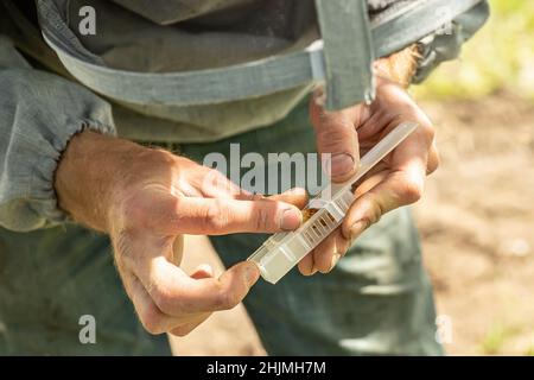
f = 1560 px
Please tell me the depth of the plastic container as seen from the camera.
88.1 centimetres

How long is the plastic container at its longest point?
12.0 centimetres

